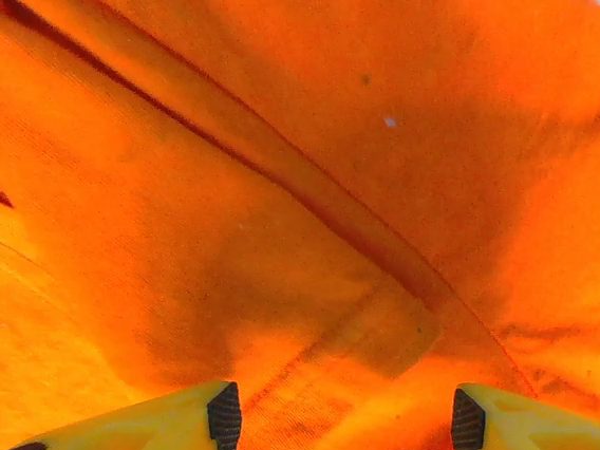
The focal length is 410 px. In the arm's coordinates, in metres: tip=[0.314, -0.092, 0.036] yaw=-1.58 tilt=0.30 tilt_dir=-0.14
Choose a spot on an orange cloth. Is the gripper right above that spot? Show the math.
Orange cloth: pixel (351, 208)
Where the gripper would land: (342, 387)
Error right in the picture ≈ 0.002 m
Error up in the picture ≈ 0.043 m
Picture right, in the arm's axes = (cos(yaw), sin(yaw)) = (cos(-1.58), sin(-1.58)) = (-0.009, -1.000)
Picture up, in the arm's axes = (-sin(yaw), cos(yaw)) = (1.000, -0.009)
Move = error right × picture right + error up × picture up = 0.002 × (-0.009, -1.000) + 0.043 × (1.000, -0.009) = (0.043, -0.002) m
Goal = tip + move = (0.314, -0.092) + (0.043, -0.002) = (0.357, -0.094) m
Length of the move = √(0.043² + (-0.002)²) = 0.043 m
Lined up (within 0.02 m)? 0.043 ≥ 0.02, so no
